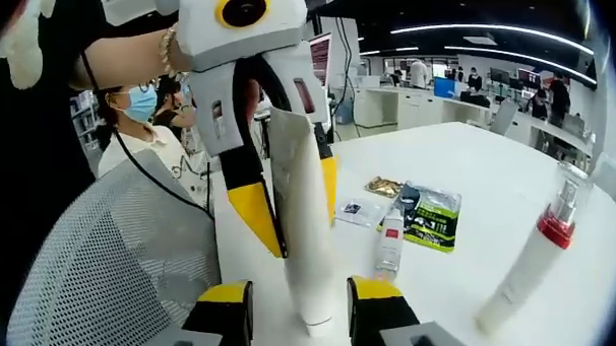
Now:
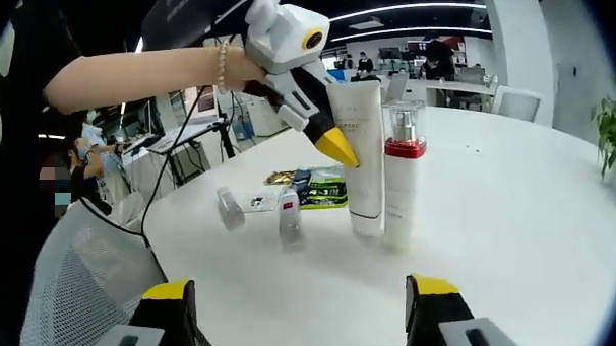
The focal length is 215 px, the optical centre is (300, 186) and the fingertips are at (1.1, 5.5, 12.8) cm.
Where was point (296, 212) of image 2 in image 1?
[399, 246]
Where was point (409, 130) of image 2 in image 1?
[570, 210]
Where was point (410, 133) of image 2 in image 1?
[568, 214]
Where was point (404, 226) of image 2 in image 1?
[507, 312]
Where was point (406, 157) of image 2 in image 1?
[557, 244]
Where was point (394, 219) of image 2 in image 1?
[503, 301]
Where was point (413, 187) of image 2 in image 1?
[541, 277]
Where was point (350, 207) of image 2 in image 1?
[454, 257]
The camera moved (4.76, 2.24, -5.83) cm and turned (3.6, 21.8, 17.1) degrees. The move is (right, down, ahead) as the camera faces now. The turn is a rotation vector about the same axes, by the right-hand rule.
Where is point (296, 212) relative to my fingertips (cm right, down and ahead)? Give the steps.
Match in image 1: (399, 246)
Lens distortion: too large to triangulate
Depth by eye ~ 30.8 cm
Right of the camera = (x - centre x) * depth / focal length = (296 - 300) * 30.8 / 215 = -0.6 cm
Down from the camera = (y - centre y) * depth / focal length = (212 - 186) * 30.8 / 215 = 3.7 cm
Offset = (right, down, depth) - fingertips = (-0.6, 3.7, 30.8) - (1.1, 5.5, 12.8) = (-1.7, -1.8, 18.0) cm
Between the fingers? no
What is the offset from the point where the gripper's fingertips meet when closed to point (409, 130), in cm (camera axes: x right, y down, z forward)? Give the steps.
Match in image 1: (570, 210)
Lens distortion: too large to triangulate
Depth by eye ~ 17.1 cm
Right of the camera ~ 9.8 cm
Down from the camera ~ -5.1 cm
Offset = (right, down, depth) - fingertips = (9.8, -5.1, 17.1) - (1.1, 5.5, 12.8) = (8.7, -10.6, 4.3) cm
Between the fingers? no
